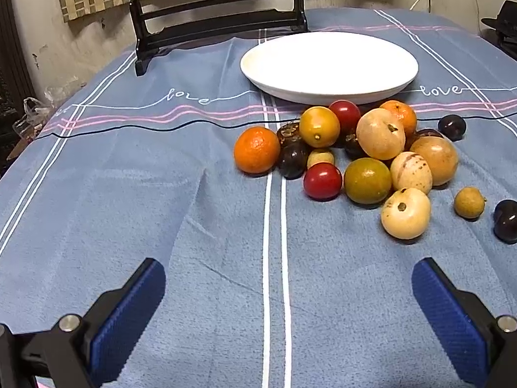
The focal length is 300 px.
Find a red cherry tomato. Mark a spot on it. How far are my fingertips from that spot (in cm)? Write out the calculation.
Where the fingertips would meet: pixel (286, 251), depth ≈ 13.1 cm
Red cherry tomato: pixel (321, 179), depth ≈ 24.2 cm
Forward = object depth − fingertip depth = 24.2 − 13.1 = 11.1 cm
Right of the fingertips ≈ 2.8 cm
Down from the fingertips ≈ -2.9 cm
Distance = √(forward² + right² + down²) = √(11.1² + 2.8² + (-2.9)²) = 11.8 cm
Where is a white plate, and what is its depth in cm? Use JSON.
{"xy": [312, 68], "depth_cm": 44.4}
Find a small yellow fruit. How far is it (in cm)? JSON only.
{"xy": [468, 201], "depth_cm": 21.2}
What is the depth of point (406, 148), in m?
0.272
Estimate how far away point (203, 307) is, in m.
0.179
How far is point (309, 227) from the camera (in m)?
0.226
